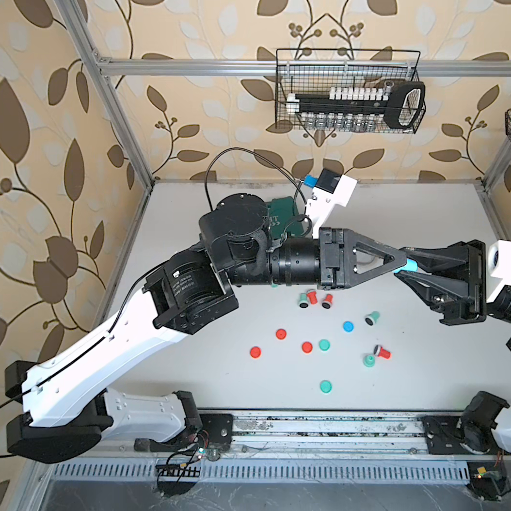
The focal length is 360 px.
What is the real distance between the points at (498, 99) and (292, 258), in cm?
92.3
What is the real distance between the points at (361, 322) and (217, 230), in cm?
67.2
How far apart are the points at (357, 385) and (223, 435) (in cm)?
31.1
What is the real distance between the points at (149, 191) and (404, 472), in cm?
108.5
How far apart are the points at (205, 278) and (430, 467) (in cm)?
66.1
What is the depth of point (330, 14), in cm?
84.9
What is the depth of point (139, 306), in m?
0.40
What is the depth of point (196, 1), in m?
0.82
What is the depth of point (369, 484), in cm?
70.5
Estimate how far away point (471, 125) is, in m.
1.09
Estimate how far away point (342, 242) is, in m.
0.40
